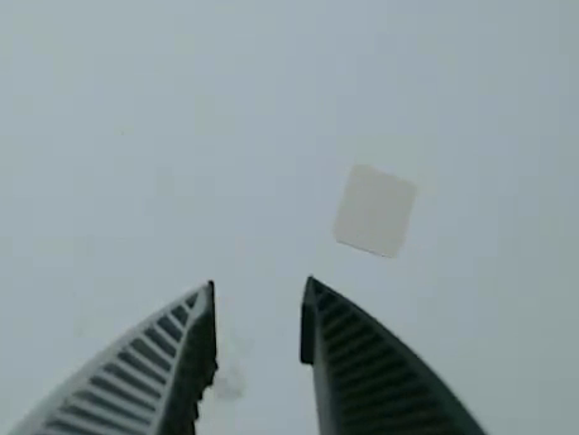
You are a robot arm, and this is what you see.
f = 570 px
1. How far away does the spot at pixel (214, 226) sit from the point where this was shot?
16 inches
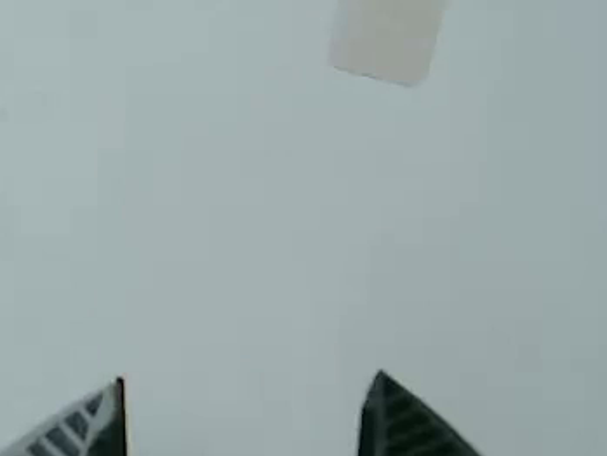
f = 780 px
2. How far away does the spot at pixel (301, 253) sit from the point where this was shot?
18 inches
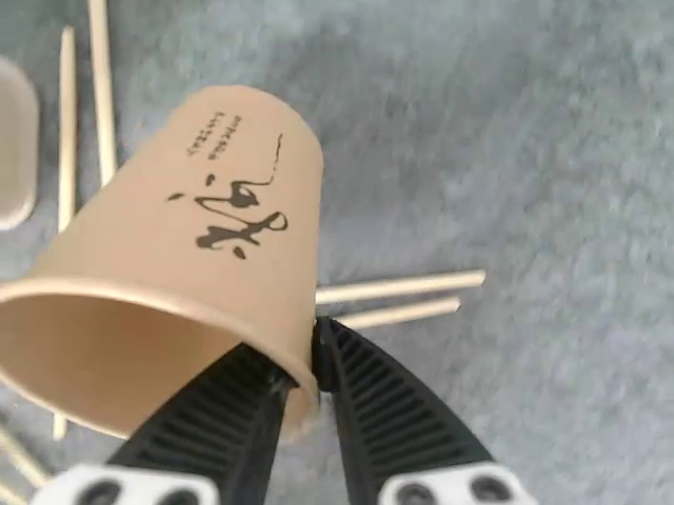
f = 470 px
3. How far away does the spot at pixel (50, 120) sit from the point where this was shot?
8 inches
